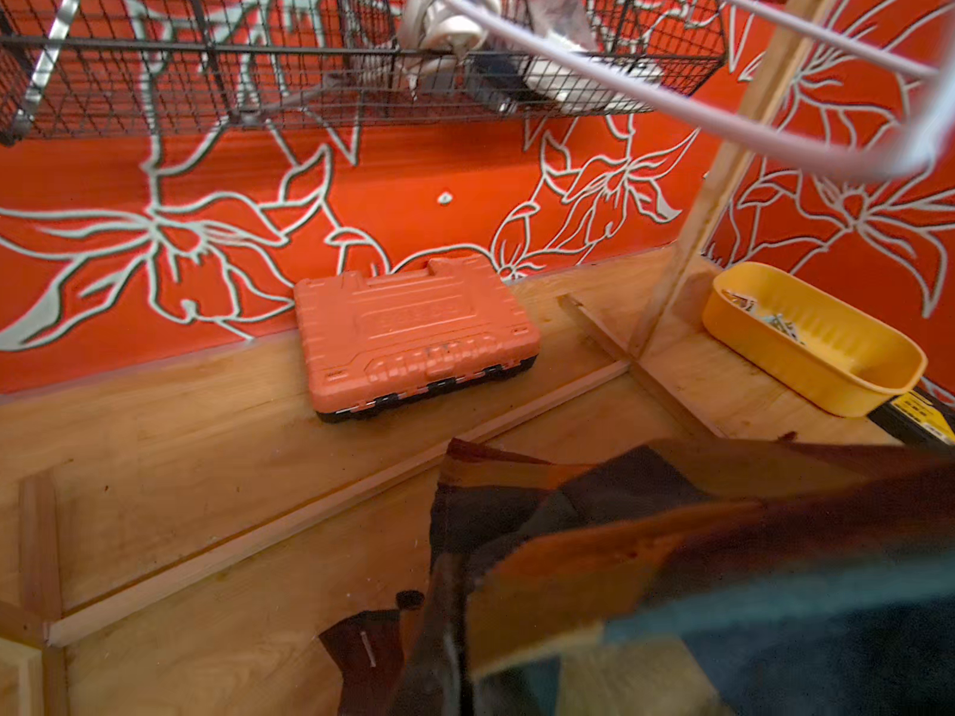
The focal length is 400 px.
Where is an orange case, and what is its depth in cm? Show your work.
Location: (412, 334)
Opposite edges: (303, 352), (526, 313)
Span in pixels = sqrt((526 - 303)^2 + (352 - 313)^2) = 226 px
True span: about 26.2 cm
Depth = focal length * true span / span in pixels = 400 * 26.2 / 226 = 46.4 cm
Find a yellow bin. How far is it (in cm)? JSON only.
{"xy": [877, 354], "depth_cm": 56.1}
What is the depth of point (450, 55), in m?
0.273
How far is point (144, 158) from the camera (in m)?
0.374
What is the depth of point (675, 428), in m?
0.477
